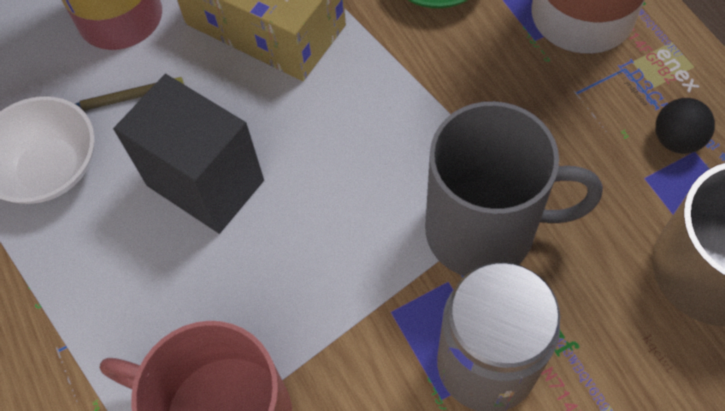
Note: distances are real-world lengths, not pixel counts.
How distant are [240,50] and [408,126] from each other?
16.0 cm

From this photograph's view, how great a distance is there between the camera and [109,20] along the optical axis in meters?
0.674

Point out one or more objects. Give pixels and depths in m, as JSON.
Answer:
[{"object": "box", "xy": [191, 151], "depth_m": 0.558}, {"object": "bowl", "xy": [43, 149], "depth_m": 0.661}, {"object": "ball", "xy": [685, 125], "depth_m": 0.608}, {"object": "mug", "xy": [495, 175], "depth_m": 0.620}]

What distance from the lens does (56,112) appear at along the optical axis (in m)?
0.658

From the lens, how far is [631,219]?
2.029 feet

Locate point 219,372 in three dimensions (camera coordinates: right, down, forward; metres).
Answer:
(-0.100, 0.116, 0.574)

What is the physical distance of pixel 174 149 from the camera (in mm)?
559

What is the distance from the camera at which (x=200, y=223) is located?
0.631m

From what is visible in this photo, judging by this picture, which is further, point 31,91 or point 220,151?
point 31,91

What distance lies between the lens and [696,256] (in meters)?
0.527

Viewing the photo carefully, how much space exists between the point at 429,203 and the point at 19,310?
0.312 m

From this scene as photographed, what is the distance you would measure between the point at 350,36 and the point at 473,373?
33.6 centimetres

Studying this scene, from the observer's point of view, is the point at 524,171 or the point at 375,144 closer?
the point at 524,171

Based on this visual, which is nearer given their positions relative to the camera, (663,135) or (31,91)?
(663,135)

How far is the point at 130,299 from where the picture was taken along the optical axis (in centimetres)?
60.6

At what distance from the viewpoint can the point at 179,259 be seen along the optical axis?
24.34 inches

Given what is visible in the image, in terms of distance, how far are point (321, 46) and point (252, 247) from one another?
18.2 cm

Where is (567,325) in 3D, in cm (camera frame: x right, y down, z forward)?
(14.5, 8.5, 58.4)
